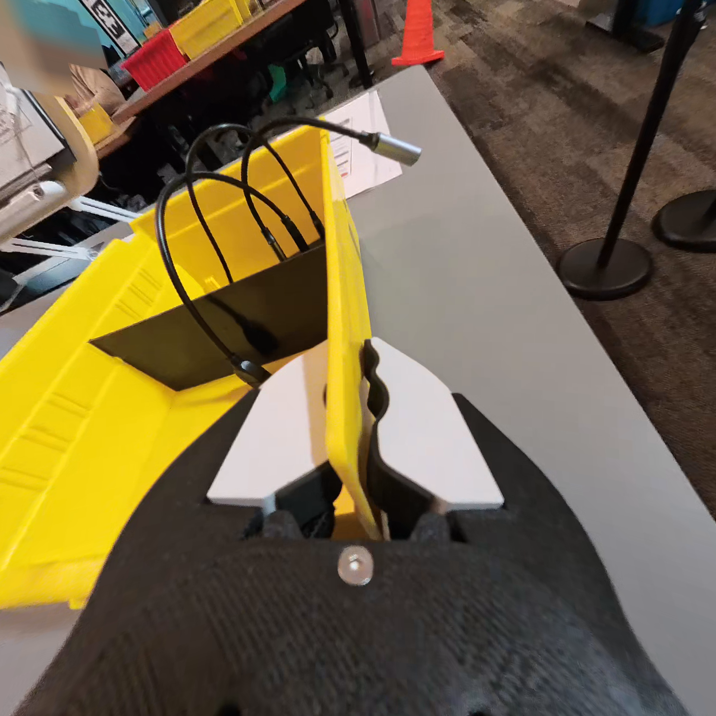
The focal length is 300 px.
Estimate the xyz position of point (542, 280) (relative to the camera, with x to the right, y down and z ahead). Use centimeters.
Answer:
(12.8, -5.4, 20.8)

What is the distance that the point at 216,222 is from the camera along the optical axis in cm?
28.2

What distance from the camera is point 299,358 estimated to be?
0.363ft

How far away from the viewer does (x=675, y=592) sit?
0.386 ft

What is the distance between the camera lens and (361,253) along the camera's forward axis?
29.7 centimetres

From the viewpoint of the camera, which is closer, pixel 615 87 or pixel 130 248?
pixel 130 248

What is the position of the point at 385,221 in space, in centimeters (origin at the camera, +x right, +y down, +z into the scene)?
(2.8, -14.0, 30.7)

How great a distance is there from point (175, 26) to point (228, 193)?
1635 mm

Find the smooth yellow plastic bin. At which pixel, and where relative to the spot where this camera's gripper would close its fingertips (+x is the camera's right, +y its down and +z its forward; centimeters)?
(344, 294), offset (-0.5, -1.9, -2.1)

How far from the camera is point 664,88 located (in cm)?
57.2

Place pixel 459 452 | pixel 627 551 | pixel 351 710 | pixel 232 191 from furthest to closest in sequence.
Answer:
pixel 232 191 > pixel 627 551 > pixel 459 452 > pixel 351 710

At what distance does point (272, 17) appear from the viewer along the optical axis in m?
1.14

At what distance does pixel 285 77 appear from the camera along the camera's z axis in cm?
291.7

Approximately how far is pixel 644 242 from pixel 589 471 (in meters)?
1.22

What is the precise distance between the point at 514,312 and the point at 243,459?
0.20 meters

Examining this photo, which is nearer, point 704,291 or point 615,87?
point 704,291

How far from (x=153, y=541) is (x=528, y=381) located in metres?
0.19

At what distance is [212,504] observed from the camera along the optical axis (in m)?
0.06
